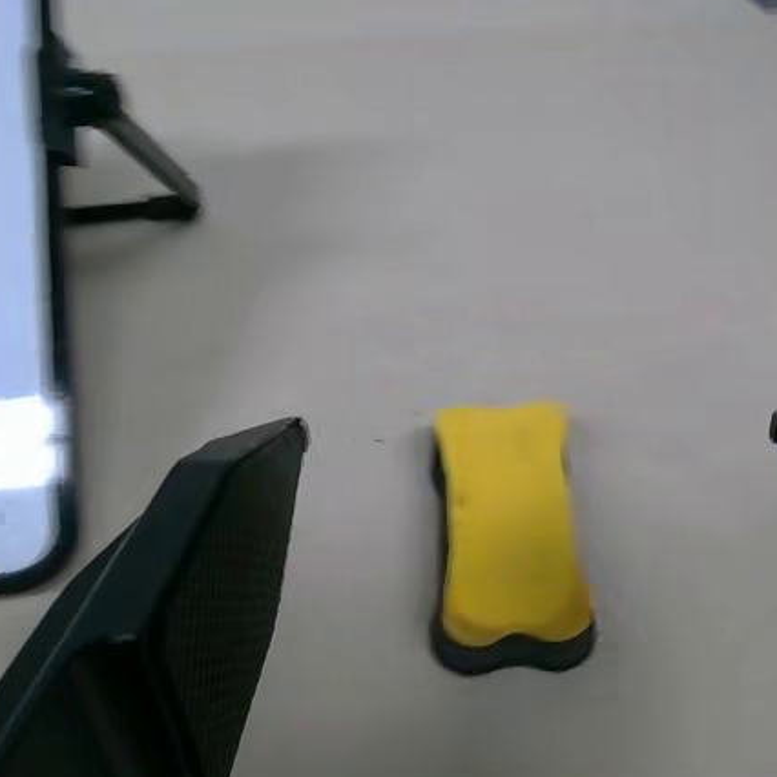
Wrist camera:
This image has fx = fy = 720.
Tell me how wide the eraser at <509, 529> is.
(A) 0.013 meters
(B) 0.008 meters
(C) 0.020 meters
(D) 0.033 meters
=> (D) 0.033 meters
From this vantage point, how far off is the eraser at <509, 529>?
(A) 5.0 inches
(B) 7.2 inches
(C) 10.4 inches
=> (B) 7.2 inches
